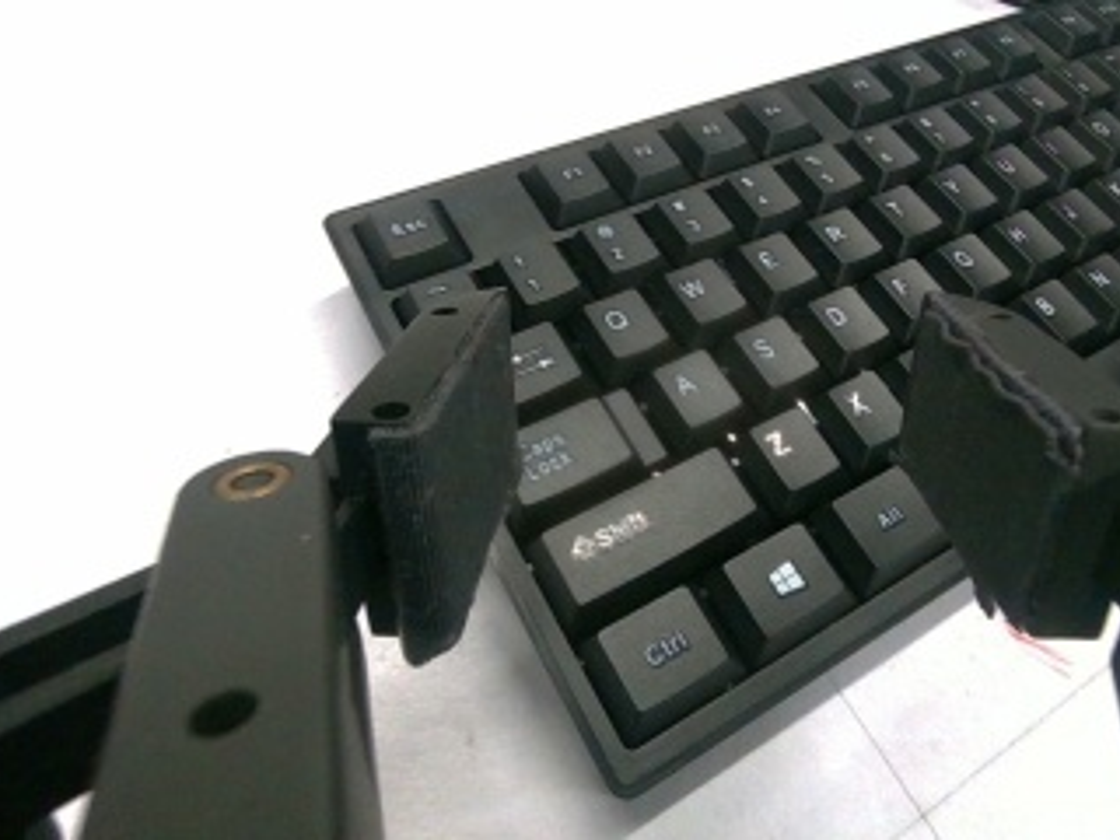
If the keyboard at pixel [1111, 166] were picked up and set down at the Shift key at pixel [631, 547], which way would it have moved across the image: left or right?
left
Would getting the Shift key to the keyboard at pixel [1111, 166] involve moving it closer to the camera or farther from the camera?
farther
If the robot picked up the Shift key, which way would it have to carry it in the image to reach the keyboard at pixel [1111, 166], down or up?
up
